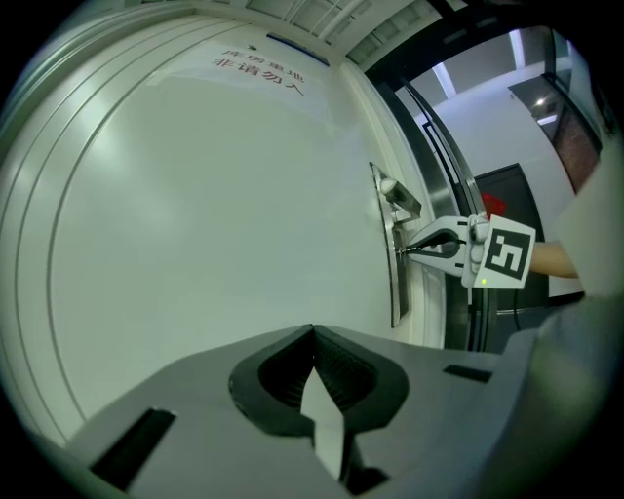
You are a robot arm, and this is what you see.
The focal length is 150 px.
| depth at the spot at pixel <194, 305> (millimeters) | 91 |
| front-most of the spot at pixel <268, 279>, the lock plate at <394, 282> | spot at pixel <268, 279> |
| closest between the spot at pixel <367, 277> and the spot at pixel <185, 192> | spot at pixel <185, 192> |
| the spot at pixel <291, 182> distance from viewpoint (millimeters) | 161 |
| camera depth of the spot at pixel <419, 339> (millimeters) | 256 |
| Euclidean distance the spot at pixel <291, 182> to the lock plate at <394, 282> (millimeters) | 233 |
